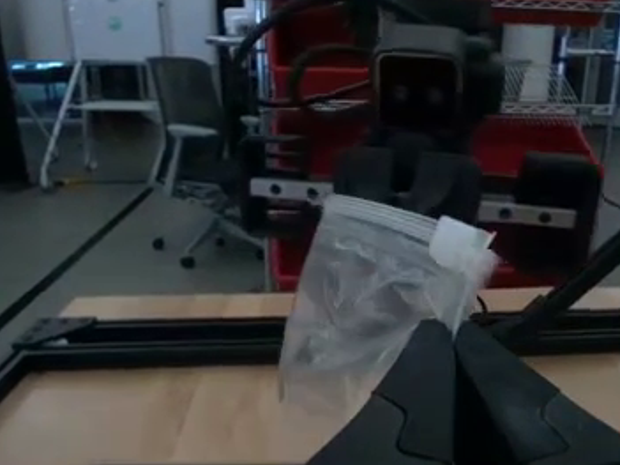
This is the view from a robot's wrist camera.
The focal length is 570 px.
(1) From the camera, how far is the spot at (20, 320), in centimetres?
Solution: The camera is 253.9 cm from the spot at (20, 320).
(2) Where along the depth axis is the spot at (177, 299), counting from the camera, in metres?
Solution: The spot at (177, 299) sits about 0.755 m away.
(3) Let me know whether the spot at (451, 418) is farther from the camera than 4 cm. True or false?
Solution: true
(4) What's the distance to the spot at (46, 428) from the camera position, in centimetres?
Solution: The camera is 51.2 cm from the spot at (46, 428).
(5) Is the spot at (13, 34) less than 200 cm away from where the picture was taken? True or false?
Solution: false
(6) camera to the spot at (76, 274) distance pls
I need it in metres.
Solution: Approximately 3.004 m.
